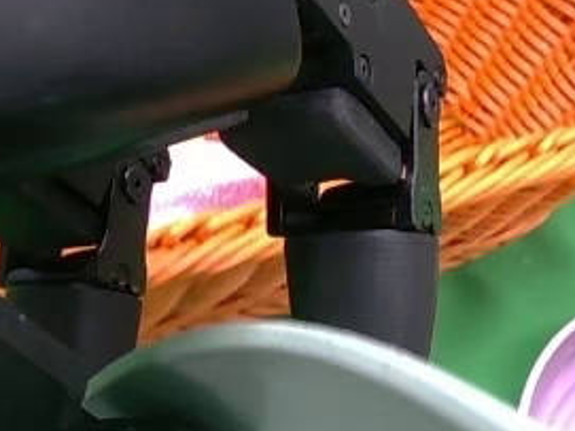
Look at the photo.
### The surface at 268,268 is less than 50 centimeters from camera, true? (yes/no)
Yes

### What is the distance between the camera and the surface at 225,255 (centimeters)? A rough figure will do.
Roughly 22 centimeters.

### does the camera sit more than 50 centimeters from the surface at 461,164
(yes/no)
No

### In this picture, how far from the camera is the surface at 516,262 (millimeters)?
Roughly 349 millimeters from the viewpoint.

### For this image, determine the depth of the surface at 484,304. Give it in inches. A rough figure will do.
13 inches.

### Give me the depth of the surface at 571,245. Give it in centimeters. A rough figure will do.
Depth: 36 centimeters.

